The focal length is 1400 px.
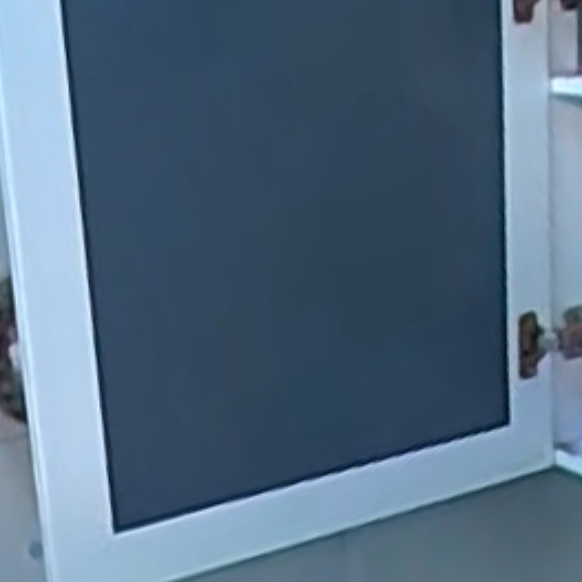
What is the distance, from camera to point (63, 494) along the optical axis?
1.266 meters

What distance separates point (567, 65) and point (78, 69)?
0.421 meters

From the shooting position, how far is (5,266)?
129.5 cm

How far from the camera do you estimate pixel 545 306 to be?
4.356ft

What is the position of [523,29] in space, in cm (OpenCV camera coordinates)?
(20.2, -22.6, 120.7)

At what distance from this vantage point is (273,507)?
3.928 feet

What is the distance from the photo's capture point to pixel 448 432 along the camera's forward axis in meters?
1.279

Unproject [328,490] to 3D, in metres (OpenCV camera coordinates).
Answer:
(0.033, 0.175, 1.223)

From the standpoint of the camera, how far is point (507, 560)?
1416mm

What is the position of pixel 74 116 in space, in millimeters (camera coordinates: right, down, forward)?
(-184, -149, 1216)

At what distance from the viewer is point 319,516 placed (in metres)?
1.232

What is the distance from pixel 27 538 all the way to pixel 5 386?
0.161 meters

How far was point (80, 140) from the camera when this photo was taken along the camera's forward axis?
1.246 metres

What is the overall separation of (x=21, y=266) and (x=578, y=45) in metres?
0.532

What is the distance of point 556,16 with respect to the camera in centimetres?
121.2
